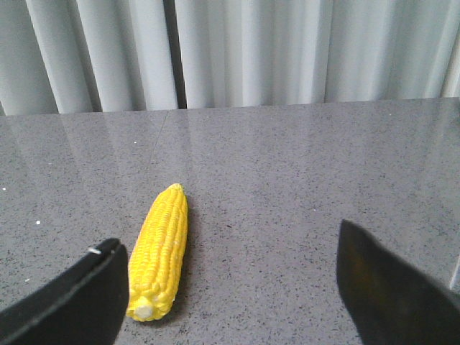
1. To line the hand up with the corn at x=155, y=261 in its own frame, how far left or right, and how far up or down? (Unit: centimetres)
Left by 6.5 cm and down by 11.3 cm.
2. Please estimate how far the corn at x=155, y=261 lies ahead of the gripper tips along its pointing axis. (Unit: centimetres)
About 15.5 cm.
